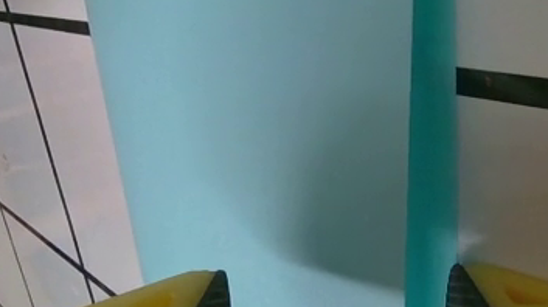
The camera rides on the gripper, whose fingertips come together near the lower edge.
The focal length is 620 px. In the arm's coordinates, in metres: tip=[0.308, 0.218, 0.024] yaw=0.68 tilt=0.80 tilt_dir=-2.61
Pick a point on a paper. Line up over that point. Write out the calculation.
Paper: at (247, 5)
Going straight down, the gripper lands at: (387, 264)
Offset right in the image ≈ -0.032 m
Offset up in the image ≈ 0.039 m
Image right, in the arm's axes = (cos(yaw), sin(yaw)) = (cos(0.68), sin(0.68)) = (0.778, 0.629)
Image up, in the arm's axes = (-sin(yaw), cos(yaw)) = (-0.629, 0.778)
Move = offset right × image right + offset up × image up = -0.032 × (0.778, 0.629) + 0.039 × (-0.629, 0.778) = (-0.049, 0.010) m
Target = tip + move = (0.308, 0.218) + (-0.049, 0.010) = (0.259, 0.228) m
Length of the move = √((-0.049)² + 0.010²) = 0.050 m
Lined up to begin with (within 0.02 m)? 0.050 ≥ 0.02, so no
